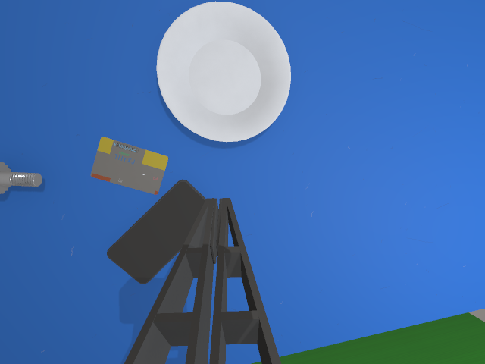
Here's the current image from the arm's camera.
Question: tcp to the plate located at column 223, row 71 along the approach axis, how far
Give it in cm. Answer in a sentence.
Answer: To be level with the plate located at column 223, row 71, the gripper must still advance 25.6 cm.

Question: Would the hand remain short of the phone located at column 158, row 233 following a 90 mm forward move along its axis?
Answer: Yes.

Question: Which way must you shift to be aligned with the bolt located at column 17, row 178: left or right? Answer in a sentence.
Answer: The bolt located at column 17, row 178 is positioned to the gripper's left.

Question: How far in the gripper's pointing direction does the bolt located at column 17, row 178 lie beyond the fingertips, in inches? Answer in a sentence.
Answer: Looking down the gripper's axis, the fingertips are behind the bolt located at column 17, row 178 by 5.3 in.

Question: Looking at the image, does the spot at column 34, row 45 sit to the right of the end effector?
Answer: No.

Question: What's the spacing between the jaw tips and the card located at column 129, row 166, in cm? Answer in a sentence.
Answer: The card located at column 129, row 166 is located 24.4 cm from the end effector's fingertips.

